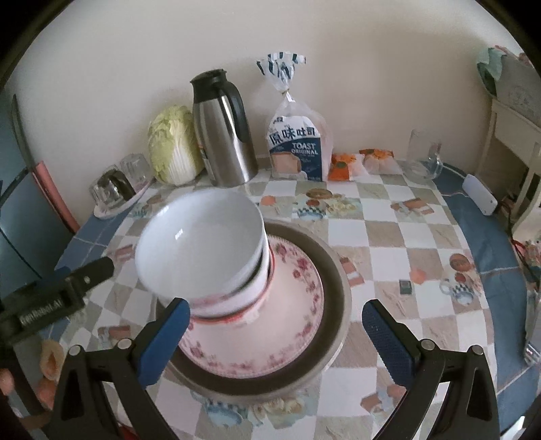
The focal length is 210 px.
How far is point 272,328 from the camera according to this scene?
0.698 ft

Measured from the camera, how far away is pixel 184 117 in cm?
39.3

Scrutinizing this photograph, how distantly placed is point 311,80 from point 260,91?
0.132 m

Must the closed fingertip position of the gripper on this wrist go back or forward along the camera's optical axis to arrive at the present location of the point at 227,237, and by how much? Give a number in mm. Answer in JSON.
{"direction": "forward", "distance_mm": 50}

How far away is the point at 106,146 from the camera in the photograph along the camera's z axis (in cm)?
58.3

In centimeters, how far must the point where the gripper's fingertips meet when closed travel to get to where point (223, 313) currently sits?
5.6

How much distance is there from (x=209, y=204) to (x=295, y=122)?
0.270m

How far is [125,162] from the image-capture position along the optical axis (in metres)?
0.541

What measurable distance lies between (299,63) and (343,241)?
15.49 inches

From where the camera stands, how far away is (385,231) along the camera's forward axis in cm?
32.1

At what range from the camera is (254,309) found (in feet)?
0.560

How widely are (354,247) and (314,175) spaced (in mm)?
197

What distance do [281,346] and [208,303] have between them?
0.344ft

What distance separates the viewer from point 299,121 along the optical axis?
35.3 centimetres

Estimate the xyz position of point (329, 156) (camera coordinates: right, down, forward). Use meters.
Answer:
(0.117, -0.174, 0.407)

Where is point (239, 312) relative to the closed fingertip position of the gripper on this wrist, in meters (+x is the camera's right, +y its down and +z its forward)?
(-0.030, 0.024, 0.034)

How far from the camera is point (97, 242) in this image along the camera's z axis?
16.70 inches

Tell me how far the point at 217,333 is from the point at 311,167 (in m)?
0.357

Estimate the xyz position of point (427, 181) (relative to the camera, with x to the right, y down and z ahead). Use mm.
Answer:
(373, -138, 389)

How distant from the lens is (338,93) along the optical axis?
402mm

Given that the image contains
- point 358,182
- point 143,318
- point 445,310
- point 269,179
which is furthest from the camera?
point 269,179

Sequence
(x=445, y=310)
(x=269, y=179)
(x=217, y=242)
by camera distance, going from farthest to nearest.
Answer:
(x=269, y=179)
(x=445, y=310)
(x=217, y=242)

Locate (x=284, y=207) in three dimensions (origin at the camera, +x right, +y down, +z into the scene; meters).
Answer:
(0.021, -0.059, 0.395)

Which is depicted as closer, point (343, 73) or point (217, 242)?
point (217, 242)

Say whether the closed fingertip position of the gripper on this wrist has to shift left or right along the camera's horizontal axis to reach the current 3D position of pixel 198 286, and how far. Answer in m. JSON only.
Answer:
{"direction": "left", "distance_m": 0.057}

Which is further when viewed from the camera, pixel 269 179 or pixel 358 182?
pixel 269 179

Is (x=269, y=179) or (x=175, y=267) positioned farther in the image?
(x=269, y=179)
